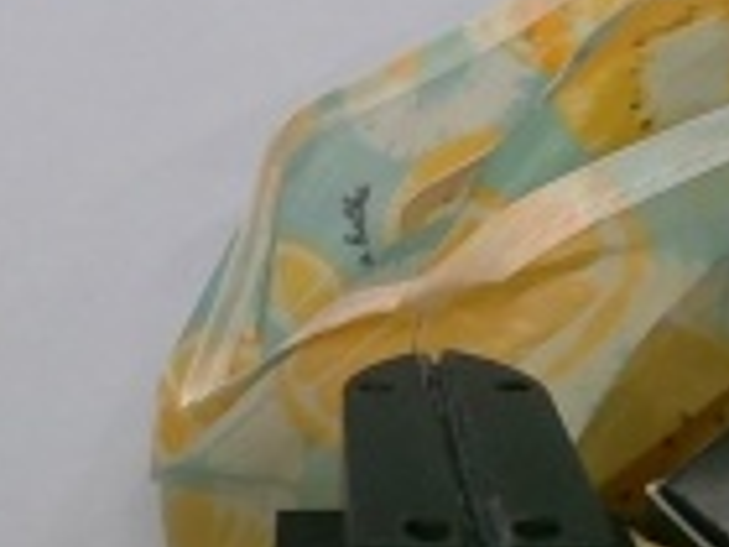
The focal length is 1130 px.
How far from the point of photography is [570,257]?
0.16m

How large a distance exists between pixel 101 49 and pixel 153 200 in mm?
76

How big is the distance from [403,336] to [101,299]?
4.44 inches

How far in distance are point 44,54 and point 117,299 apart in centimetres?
11.2

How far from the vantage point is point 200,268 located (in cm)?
25.5

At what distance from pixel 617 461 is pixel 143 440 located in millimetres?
103

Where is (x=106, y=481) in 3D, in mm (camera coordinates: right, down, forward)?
(-50, 40, 214)

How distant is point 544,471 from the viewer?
0.297 feet

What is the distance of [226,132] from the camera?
29.1 centimetres

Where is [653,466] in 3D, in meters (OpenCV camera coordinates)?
(0.041, 0.028, 0.160)

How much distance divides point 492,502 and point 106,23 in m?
0.28

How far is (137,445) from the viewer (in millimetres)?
220

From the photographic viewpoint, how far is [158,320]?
0.24 m

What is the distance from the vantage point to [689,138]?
6.67 inches

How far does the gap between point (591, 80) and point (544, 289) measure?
4.4 centimetres

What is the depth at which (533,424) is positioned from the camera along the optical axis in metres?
0.10

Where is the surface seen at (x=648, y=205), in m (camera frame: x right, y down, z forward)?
(0.040, -0.009, 0.163)

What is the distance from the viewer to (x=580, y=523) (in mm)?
83
